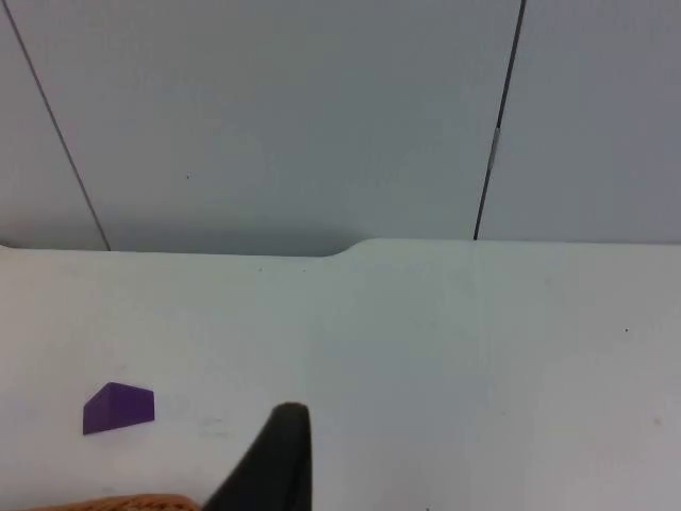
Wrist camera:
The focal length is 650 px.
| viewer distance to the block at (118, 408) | 21.5 in |
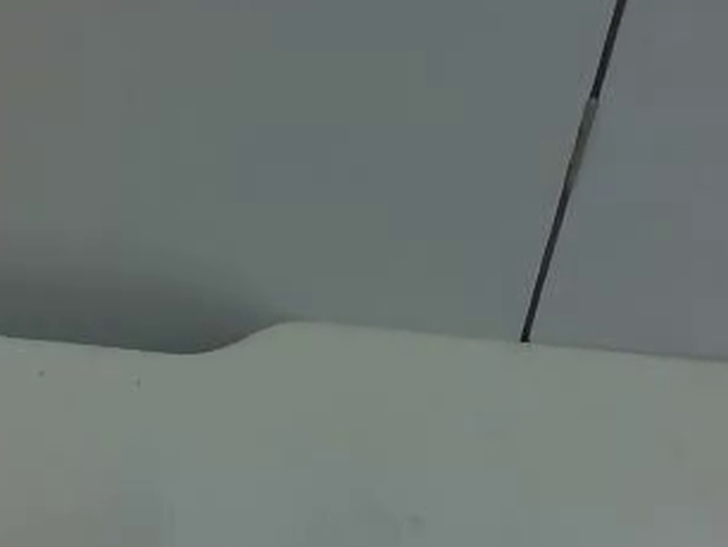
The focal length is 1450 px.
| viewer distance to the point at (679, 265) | 25.8 in |
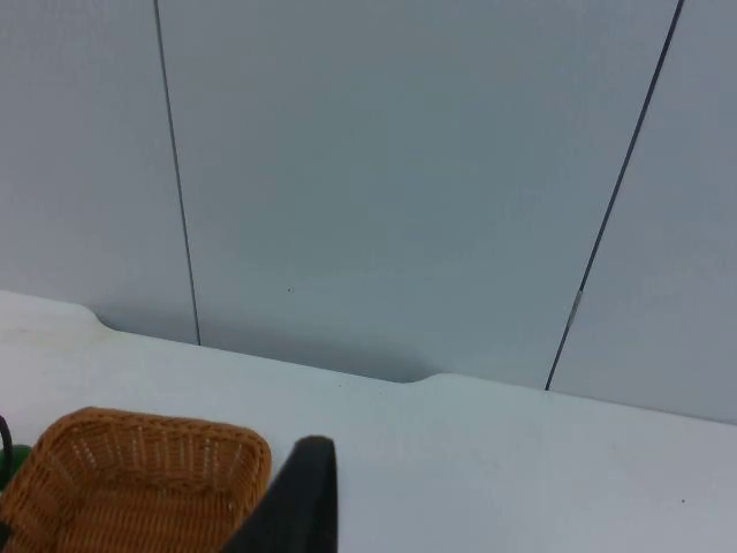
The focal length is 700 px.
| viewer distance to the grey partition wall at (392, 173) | 25.1 in |
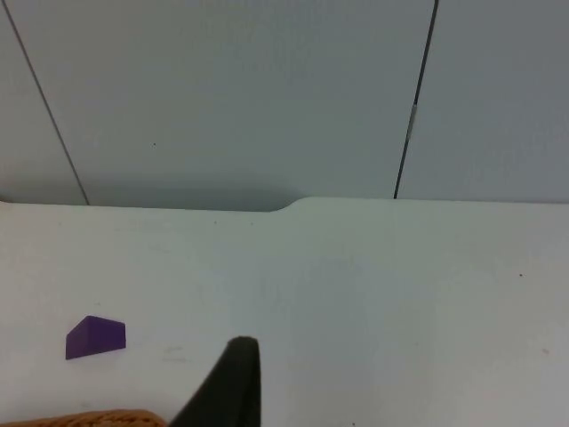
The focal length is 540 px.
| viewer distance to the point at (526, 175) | 25.2 in |
